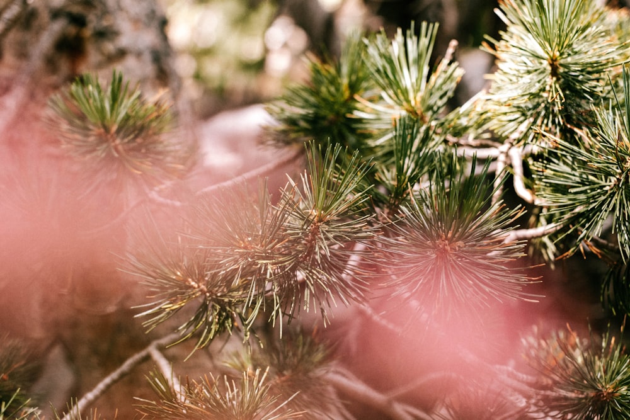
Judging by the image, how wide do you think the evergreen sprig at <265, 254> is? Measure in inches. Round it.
4in
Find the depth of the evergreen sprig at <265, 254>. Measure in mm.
301mm
